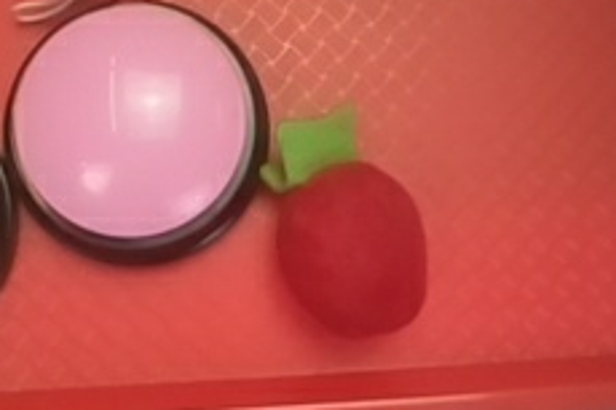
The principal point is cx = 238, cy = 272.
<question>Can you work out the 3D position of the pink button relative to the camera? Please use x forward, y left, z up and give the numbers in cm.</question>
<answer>(26.5, 3.1, 4.6)</answer>
